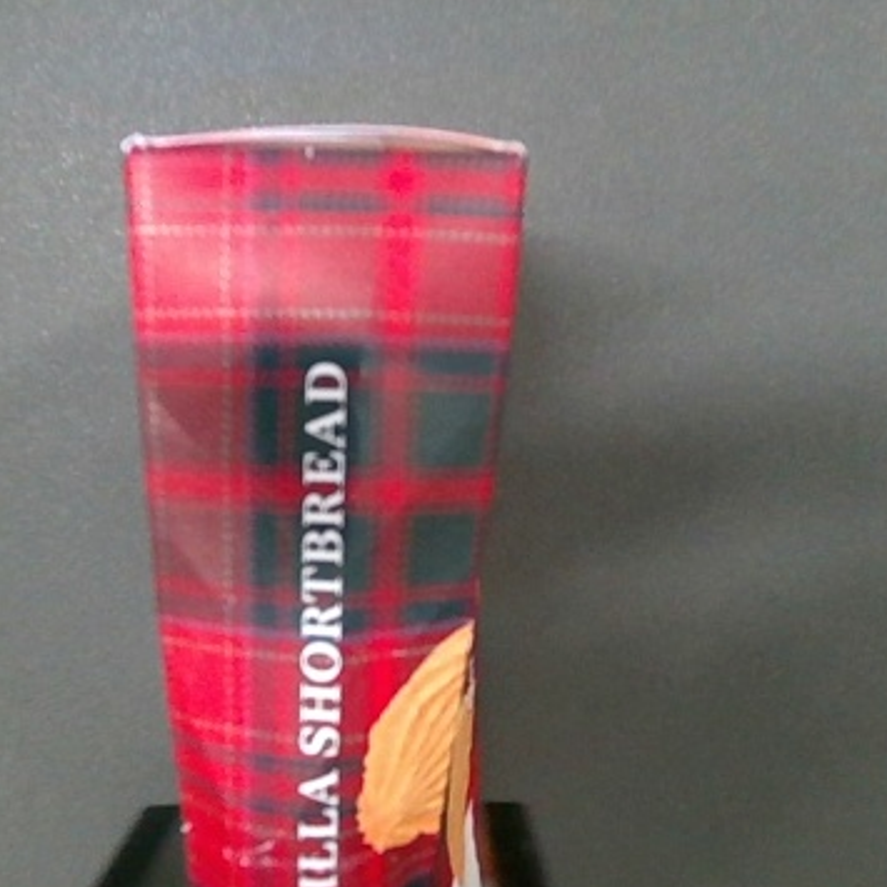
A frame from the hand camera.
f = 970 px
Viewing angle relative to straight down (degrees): 8
